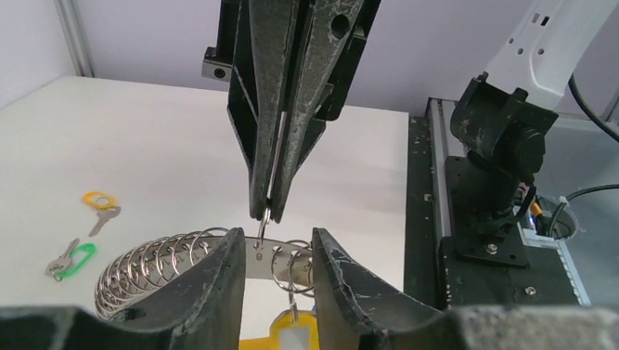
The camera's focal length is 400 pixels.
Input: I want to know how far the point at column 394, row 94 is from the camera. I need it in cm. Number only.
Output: 76.3
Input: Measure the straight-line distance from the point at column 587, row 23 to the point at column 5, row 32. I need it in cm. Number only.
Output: 83.2
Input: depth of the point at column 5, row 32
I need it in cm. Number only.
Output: 66.5
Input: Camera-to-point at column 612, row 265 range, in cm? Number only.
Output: 42.5
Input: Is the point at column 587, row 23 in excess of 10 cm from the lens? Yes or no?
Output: Yes.
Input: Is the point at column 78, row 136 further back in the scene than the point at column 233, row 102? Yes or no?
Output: Yes.
